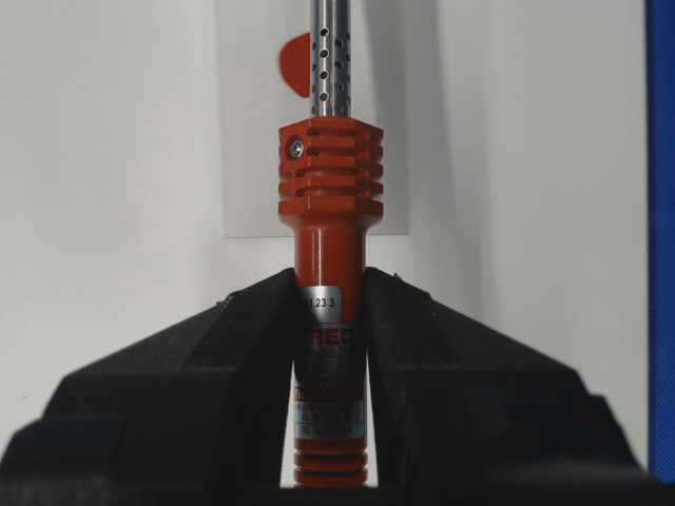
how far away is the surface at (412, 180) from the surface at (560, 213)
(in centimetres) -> ~5.1cm
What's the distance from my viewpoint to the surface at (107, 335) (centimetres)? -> ~21.1cm
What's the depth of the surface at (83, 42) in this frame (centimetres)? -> ~20.6cm
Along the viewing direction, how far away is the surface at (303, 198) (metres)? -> ~0.150m
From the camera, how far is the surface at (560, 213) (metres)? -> ~0.227m
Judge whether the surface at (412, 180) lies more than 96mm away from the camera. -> yes
